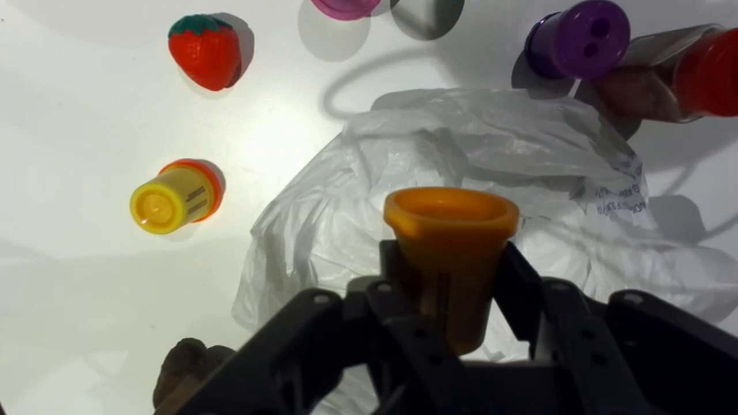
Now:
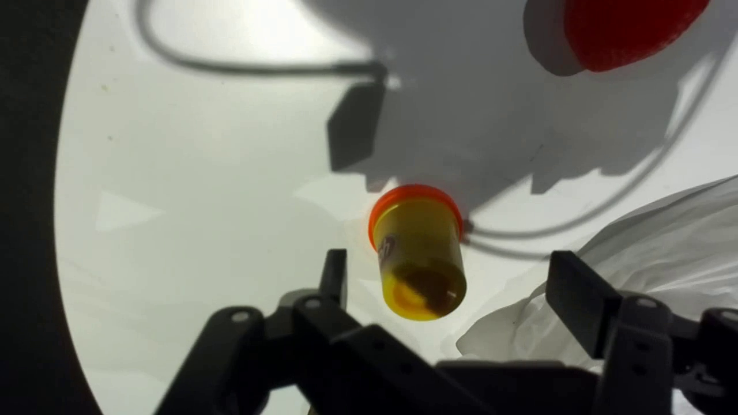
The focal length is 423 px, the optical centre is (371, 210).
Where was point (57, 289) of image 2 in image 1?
out of view
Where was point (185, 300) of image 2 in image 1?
[50, 304]
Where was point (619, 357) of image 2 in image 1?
on the gripper
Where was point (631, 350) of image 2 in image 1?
on the gripper
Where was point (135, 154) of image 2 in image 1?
out of view
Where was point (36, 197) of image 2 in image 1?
out of view
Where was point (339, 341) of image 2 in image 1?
on the gripper
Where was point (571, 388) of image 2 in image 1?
on the gripper
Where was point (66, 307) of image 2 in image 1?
out of view
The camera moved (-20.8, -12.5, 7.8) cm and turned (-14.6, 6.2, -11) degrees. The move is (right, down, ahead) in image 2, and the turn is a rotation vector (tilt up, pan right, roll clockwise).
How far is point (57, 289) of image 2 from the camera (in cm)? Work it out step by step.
In image 1: out of view, so can't triangulate
Depth ≈ 26.2 cm
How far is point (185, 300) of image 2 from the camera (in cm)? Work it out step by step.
In image 1: (50, 304)
Lens distortion: small
Corrected for the turn = (50, 304) rotated by (14.6, -6.2, 11) degrees = (-29, 126)
Parallax in x = -29 - 185 = -214 px
Pixels from centre = -29 - 371 = -400 px
Depth = (focal length × move right - pixels from centre × move ahead) / parallax = (423 × (-20.8) - (-400) × 7.8) / (-214) = (-8798.4 - (-3120)) / (-214) = -5678.4 / (-214) = 26.5 cm
